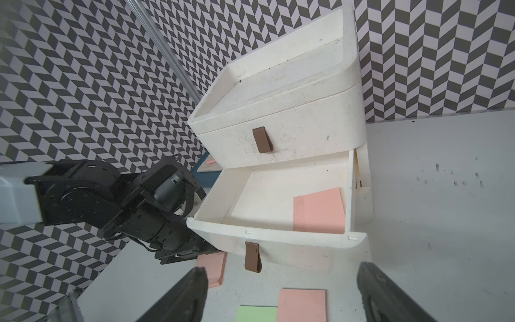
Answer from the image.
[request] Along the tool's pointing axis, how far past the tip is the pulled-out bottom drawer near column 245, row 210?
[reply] 20.0 centimetres
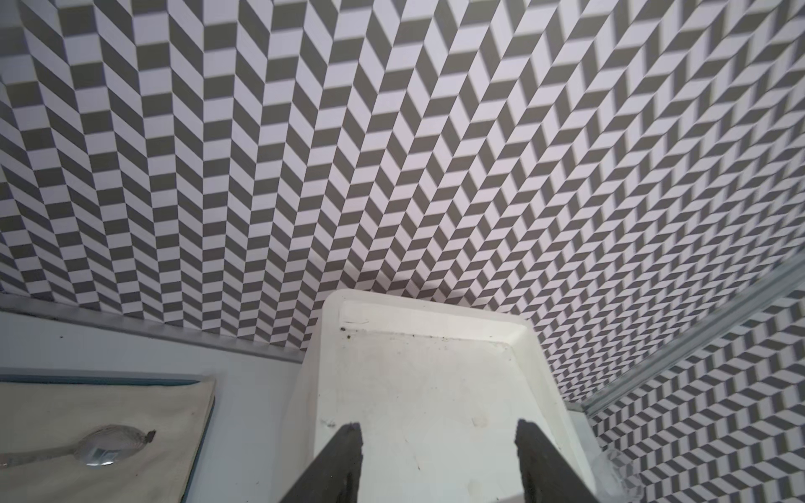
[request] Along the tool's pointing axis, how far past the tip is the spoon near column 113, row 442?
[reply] 13.7 centimetres
